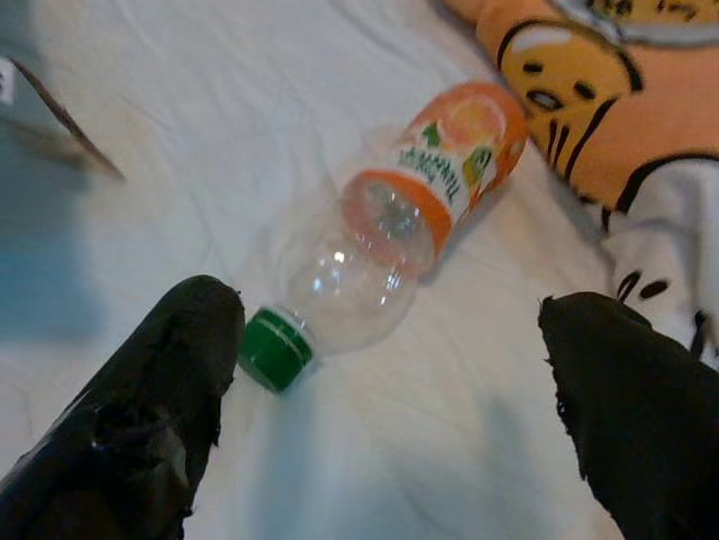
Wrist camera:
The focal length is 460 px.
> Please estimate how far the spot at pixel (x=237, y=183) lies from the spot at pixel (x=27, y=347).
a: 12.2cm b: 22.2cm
a
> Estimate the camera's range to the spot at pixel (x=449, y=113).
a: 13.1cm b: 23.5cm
b
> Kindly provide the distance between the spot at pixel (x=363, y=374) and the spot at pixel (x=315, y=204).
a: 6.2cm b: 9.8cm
b
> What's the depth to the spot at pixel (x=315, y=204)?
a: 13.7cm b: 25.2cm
b
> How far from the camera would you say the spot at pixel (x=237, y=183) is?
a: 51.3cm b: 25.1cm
b
